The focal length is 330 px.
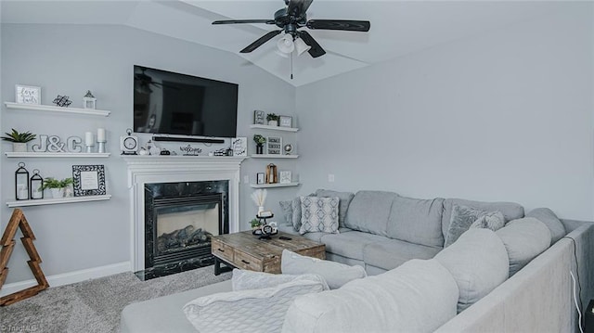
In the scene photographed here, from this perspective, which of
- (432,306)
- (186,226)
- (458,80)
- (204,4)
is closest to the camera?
(432,306)

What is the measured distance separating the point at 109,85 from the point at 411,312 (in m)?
3.92

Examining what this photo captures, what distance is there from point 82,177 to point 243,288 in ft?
10.1

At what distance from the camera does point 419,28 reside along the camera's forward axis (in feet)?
10.7

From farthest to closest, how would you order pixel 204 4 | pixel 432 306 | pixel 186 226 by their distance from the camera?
1. pixel 186 226
2. pixel 204 4
3. pixel 432 306

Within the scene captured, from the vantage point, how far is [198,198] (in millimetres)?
4355

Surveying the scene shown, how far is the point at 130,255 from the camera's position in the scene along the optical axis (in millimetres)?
3844

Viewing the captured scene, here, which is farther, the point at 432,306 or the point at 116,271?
the point at 116,271

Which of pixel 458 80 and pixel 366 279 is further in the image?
pixel 458 80

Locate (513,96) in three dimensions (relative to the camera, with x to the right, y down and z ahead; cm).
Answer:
(205, -66, 307)

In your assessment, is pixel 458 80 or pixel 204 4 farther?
pixel 458 80

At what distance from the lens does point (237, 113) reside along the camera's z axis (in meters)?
4.75

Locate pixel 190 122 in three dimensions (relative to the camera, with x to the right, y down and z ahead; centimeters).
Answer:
(-140, -57, 427)

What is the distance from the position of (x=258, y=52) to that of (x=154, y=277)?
3.22 metres

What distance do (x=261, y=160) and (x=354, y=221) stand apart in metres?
1.81

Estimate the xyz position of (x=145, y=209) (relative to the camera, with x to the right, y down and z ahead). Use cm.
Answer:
(-182, 51, 391)

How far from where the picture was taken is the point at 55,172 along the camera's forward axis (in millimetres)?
3371

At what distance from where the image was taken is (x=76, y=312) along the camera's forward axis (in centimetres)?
276

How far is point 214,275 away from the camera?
3629 mm

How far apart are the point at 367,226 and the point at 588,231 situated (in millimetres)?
1972

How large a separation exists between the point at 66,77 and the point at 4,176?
114 centimetres

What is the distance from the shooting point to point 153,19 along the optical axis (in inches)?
146

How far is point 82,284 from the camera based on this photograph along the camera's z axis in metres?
3.41
